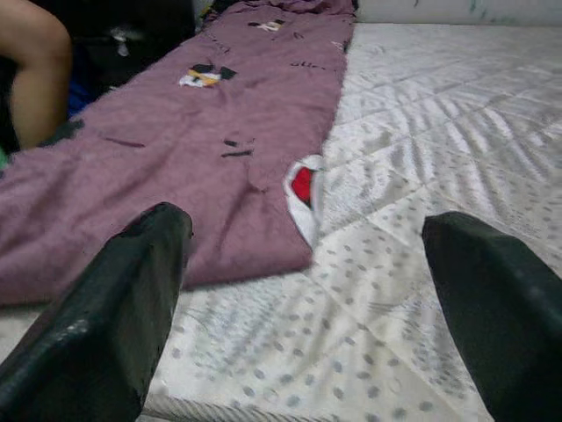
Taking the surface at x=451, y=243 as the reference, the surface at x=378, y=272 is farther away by 22 centimetres.
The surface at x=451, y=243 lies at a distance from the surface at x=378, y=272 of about 23 centimetres.
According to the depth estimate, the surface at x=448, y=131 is 54 centimetres from the camera.
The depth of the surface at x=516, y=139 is 52 centimetres.
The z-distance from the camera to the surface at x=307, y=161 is 41 centimetres.
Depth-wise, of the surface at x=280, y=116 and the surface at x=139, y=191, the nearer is the surface at x=139, y=191.
